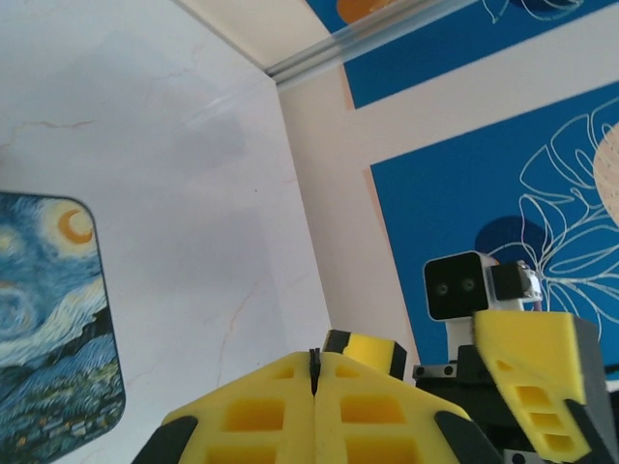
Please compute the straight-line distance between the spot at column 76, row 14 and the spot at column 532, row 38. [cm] 63.2 cm.
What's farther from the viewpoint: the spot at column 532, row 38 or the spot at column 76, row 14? The spot at column 532, row 38.
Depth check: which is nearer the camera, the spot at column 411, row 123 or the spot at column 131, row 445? The spot at column 131, row 445.
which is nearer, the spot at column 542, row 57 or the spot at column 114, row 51 The spot at column 114, row 51.
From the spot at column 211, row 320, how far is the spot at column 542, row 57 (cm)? 62.8 cm.
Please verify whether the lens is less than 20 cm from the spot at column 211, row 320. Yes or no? No.
